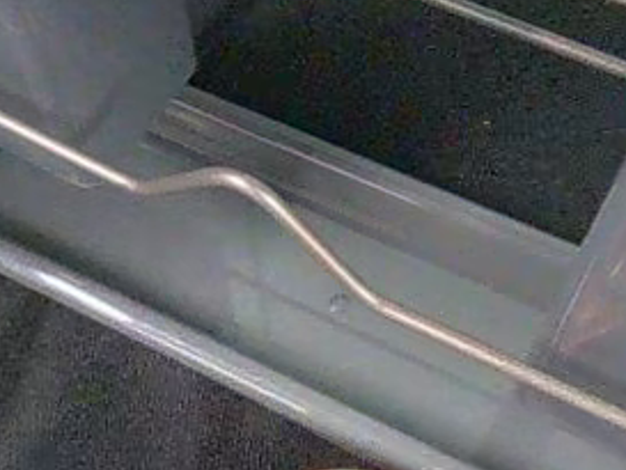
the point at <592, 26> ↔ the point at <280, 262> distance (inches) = 4.7
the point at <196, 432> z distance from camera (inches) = 8.3
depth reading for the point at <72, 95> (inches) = 6.5
